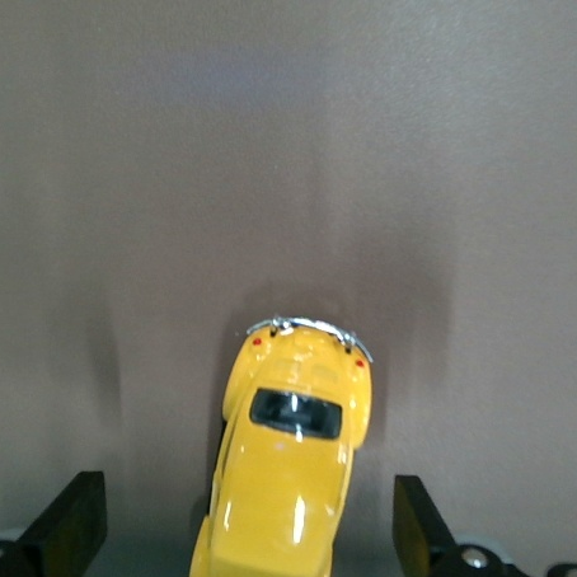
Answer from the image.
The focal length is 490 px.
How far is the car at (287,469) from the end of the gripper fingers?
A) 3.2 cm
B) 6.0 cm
A
